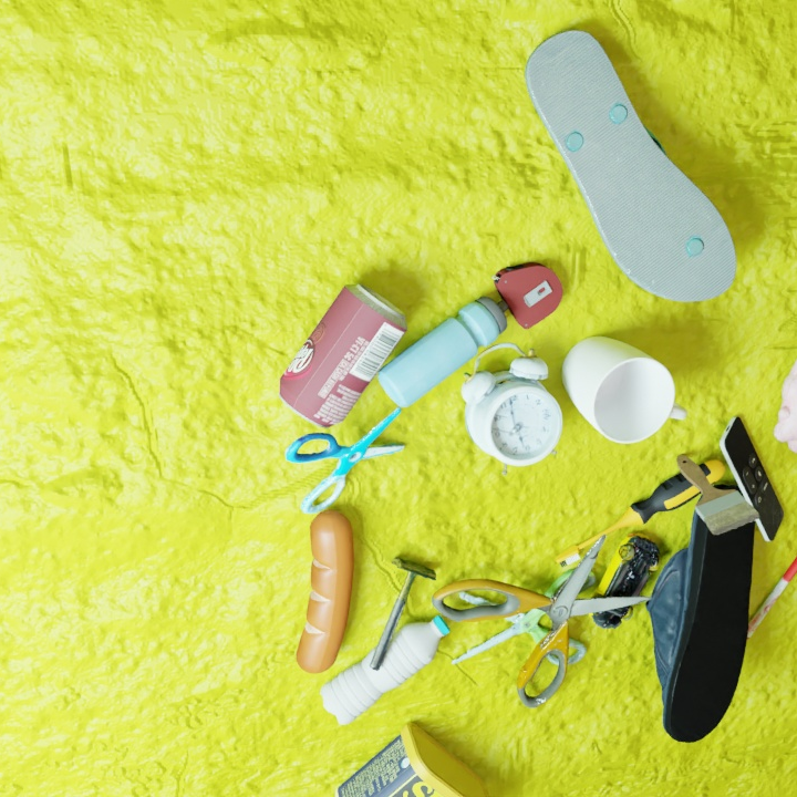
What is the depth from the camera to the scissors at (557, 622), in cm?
101.2
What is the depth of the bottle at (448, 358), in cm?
87.9
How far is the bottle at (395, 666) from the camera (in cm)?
98.3
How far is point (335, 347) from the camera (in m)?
0.815
